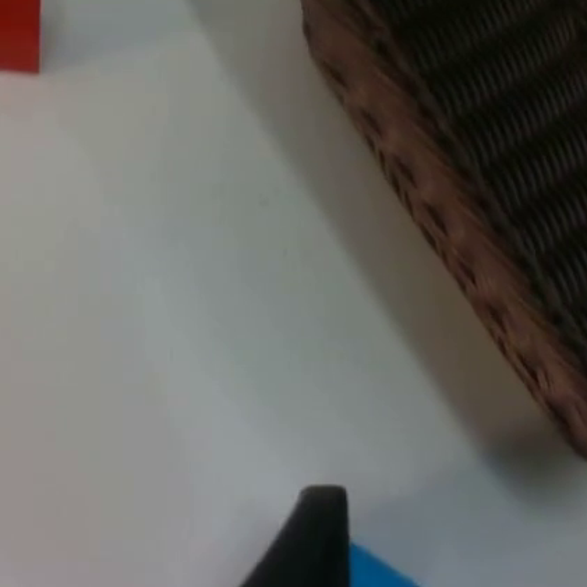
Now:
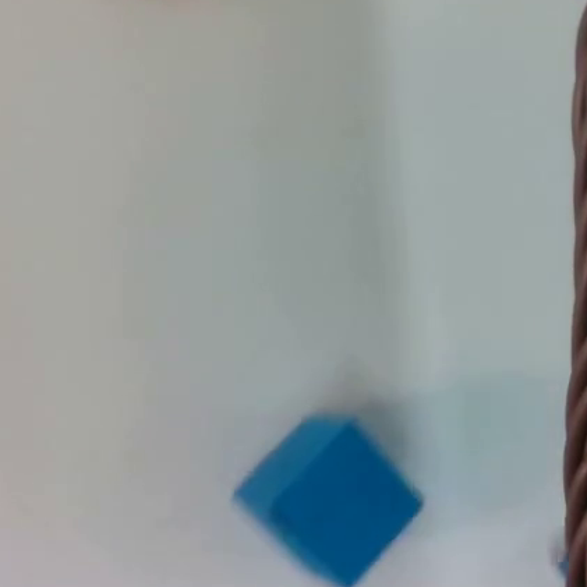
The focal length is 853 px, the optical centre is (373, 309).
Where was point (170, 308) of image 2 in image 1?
[112, 459]
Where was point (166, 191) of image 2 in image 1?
[74, 327]
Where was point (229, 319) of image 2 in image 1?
[186, 452]
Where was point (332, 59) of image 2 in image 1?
[230, 133]
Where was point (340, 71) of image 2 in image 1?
[243, 144]
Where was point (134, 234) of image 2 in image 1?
[48, 386]
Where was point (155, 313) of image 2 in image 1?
[95, 469]
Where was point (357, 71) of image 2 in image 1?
[262, 139]
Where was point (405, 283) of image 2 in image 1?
[382, 352]
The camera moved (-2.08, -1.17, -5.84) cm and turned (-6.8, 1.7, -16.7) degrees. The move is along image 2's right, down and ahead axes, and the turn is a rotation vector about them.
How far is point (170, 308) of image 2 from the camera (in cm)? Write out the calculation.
Match in image 1: (112, 459)
Lens distortion: small
Without the rotation = (112, 459) rotated by (6.8, -1.7, 16.7) degrees = (69, 274)
Disparity in x = 69 - 170 = -101 px
Pixels from centre = 69 - 373 = -304 px
Depth = (focal length * move right - pixels from centre * move ahead) / disparity = (853 * (-2.08) - (-304) * (-5.84)) / (-101) = (-1774.24 - 1775.36) / (-101) = -3549.6 / (-101) = 35.1 cm
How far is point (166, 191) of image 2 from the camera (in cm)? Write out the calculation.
Match in image 1: (74, 327)
Lens distortion: small
Without the rotation = (74, 327) rotated by (6.8, -1.7, 16.7) degrees = (65, 134)
Disparity in x = 65 - 166 = -101 px
Pixels from centre = 65 - 373 = -308 px
Depth = (focal length * move right - pixels from centre * move ahead) / disparity = (853 * (-2.08) - (-308) * (-5.84)) / (-101) = (-1774.24 - 1798.72) / (-101) = -3572.96 / (-101) = 35.4 cm
